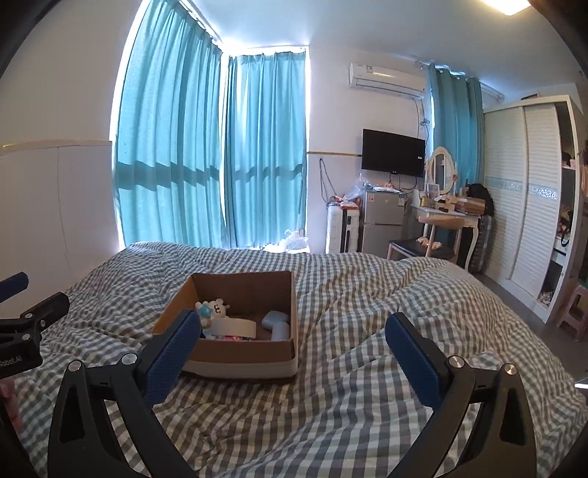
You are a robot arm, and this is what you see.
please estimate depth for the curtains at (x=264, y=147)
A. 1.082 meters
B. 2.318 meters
B
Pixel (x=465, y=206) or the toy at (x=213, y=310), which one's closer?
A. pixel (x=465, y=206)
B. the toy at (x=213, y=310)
B
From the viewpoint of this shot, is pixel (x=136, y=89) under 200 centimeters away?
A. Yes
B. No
A
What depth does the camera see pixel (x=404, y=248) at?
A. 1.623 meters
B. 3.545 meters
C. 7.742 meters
A
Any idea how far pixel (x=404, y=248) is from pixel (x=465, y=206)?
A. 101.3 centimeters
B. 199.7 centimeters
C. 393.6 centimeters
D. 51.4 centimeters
A
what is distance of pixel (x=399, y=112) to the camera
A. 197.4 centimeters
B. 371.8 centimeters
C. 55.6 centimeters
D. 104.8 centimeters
A
